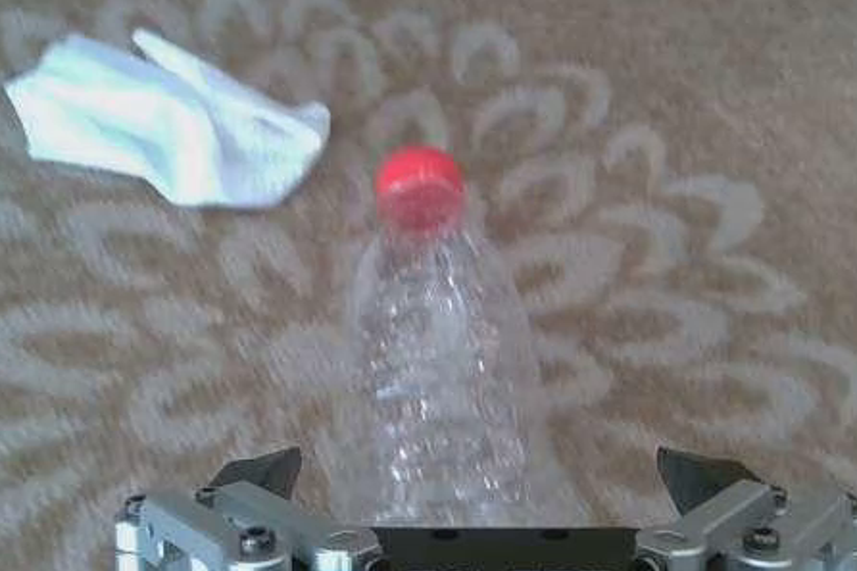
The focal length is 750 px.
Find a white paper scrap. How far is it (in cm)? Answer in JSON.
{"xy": [168, 133], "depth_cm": 28.3}
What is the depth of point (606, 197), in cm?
34.0
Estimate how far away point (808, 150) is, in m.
0.389
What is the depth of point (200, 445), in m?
0.239
